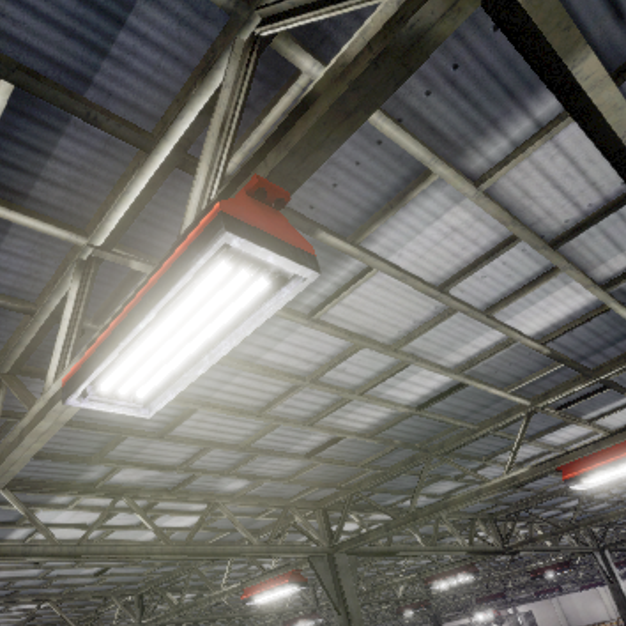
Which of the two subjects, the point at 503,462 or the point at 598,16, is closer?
the point at 598,16

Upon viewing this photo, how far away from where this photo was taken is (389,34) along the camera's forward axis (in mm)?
2473

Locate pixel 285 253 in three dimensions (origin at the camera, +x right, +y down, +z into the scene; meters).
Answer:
(-0.14, -0.25, 2.68)

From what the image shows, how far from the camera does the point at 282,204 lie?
280 cm

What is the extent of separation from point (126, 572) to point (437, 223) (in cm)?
1234

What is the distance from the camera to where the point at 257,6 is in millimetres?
3185

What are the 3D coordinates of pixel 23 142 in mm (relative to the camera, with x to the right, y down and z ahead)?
(-1805, -1037, 3526)

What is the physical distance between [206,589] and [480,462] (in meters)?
10.4

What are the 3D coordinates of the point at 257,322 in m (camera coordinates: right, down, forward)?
(-0.31, 0.07, 3.01)

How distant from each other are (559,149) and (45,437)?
4612 mm

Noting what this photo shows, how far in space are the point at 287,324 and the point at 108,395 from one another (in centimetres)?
282

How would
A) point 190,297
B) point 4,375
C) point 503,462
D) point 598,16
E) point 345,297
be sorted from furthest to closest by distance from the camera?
point 503,462 → point 345,297 → point 4,375 → point 598,16 → point 190,297

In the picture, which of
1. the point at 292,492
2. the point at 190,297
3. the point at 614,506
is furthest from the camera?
the point at 614,506

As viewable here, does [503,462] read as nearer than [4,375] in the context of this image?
No

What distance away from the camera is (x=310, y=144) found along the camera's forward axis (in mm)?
2668

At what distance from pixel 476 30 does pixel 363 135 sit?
2.81 feet

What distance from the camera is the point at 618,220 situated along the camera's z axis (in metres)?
5.97

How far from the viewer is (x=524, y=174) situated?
507cm

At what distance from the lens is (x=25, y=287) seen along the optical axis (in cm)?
447

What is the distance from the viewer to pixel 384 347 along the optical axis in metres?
6.72

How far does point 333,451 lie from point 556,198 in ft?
17.7

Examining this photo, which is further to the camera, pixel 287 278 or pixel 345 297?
pixel 345 297

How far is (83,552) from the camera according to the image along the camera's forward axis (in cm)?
732
